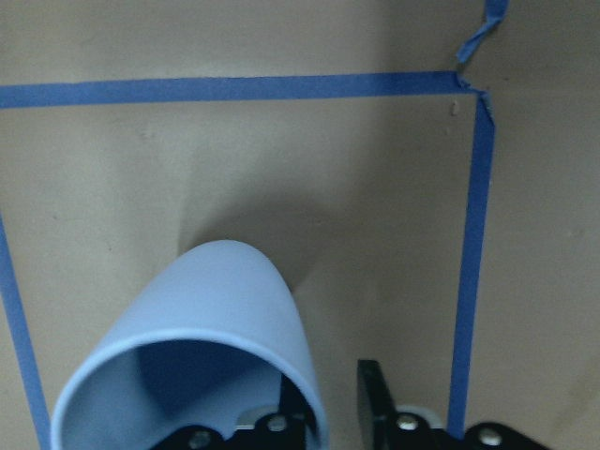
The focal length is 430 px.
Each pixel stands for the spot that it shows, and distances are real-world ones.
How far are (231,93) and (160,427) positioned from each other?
0.473 ft

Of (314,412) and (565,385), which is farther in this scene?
(565,385)

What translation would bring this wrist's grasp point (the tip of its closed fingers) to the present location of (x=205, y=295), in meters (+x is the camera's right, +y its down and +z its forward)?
(-0.044, -0.035, -0.019)

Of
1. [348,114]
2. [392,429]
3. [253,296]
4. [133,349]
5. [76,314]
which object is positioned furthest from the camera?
[76,314]

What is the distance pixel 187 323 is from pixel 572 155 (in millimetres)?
190

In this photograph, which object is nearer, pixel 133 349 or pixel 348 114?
pixel 133 349

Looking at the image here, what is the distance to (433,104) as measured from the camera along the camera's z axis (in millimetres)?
198

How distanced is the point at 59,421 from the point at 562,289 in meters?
0.231

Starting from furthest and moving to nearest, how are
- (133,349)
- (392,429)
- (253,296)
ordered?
1. (133,349)
2. (253,296)
3. (392,429)

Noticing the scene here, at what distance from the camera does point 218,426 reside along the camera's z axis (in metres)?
0.171

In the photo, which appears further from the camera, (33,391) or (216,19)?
(33,391)

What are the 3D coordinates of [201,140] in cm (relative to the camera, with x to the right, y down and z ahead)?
(-4.8, -3.9, 20.2)

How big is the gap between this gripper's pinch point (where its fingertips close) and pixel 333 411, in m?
0.101

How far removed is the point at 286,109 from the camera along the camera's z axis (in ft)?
0.650

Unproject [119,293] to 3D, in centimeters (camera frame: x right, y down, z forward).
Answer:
(-9.6, 3.6, 22.6)

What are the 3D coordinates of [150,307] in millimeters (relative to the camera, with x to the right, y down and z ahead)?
(-50, 27, 141)

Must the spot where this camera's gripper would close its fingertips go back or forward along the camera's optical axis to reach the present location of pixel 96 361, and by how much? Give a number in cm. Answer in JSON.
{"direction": "back", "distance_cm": 2.2}

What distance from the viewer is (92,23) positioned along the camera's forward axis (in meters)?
0.187

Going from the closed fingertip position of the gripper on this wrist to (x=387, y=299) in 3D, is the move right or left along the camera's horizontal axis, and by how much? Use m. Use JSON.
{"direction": "right", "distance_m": 0.032}

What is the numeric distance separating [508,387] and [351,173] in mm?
153

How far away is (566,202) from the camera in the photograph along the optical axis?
8.34 inches

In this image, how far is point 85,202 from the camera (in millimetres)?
211

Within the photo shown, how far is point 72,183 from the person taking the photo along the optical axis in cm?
20.9

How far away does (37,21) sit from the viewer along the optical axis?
0.613ft

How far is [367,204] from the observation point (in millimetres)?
211

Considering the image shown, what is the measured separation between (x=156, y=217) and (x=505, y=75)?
0.578 ft

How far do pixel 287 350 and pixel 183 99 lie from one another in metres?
0.123
